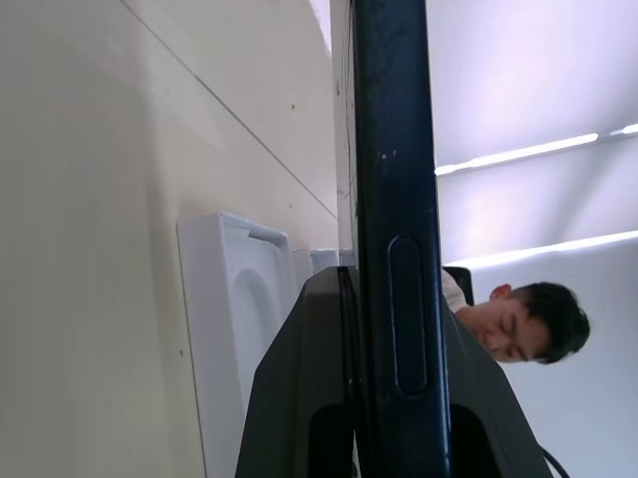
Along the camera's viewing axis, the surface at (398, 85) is 0.06 metres out.
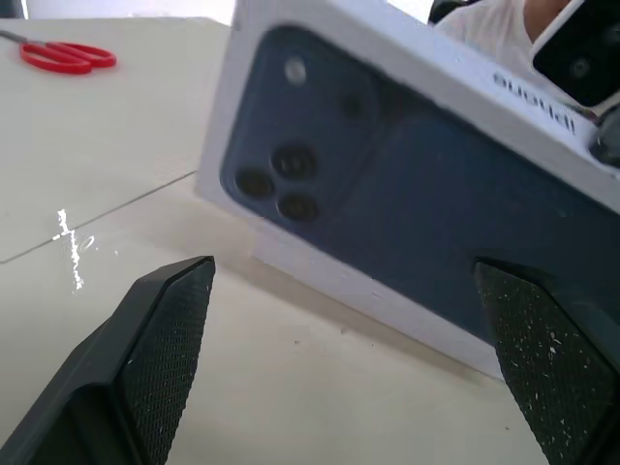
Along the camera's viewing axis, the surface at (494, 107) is 0.11 metres out.
